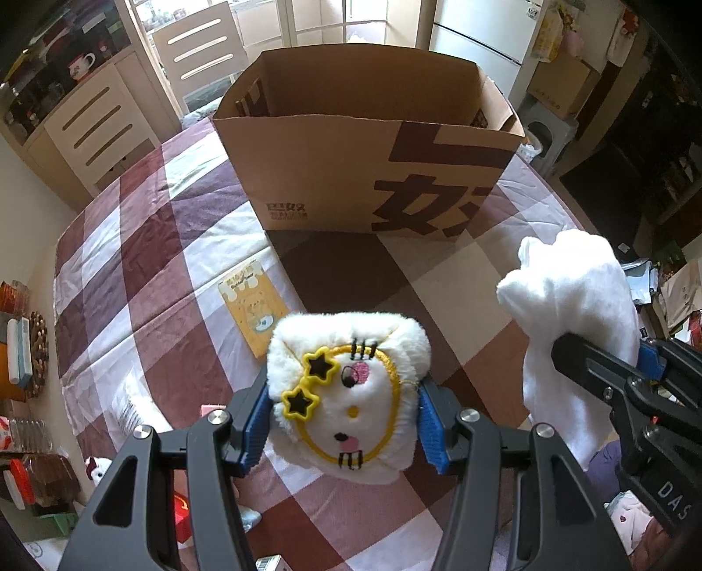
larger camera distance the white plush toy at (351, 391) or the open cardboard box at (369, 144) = open cardboard box
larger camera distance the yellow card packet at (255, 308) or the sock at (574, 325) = yellow card packet
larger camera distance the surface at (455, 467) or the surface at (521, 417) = surface at (521, 417)
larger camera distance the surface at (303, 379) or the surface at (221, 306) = surface at (221, 306)
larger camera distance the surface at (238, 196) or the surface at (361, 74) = surface at (238, 196)
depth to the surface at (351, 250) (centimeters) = 29
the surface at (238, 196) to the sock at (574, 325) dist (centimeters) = 36
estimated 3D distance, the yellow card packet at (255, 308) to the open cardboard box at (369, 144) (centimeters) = 16
